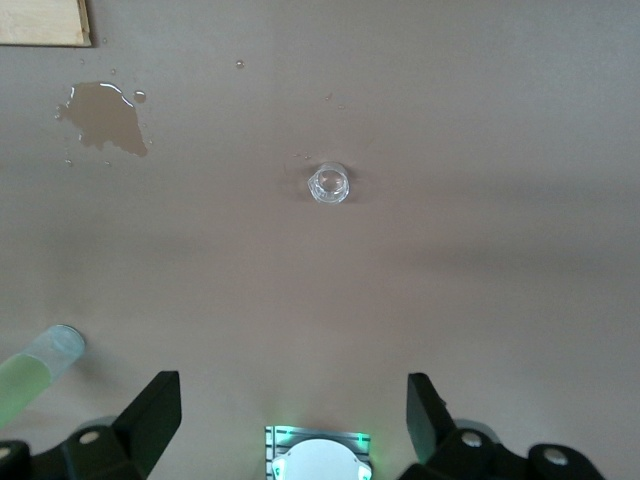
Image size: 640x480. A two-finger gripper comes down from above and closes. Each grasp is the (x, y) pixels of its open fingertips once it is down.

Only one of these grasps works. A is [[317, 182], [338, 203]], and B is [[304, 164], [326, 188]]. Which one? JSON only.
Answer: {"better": "B", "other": "finger_hits_object"}

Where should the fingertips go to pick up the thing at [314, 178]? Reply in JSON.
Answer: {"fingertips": [[308, 192], [328, 174]]}

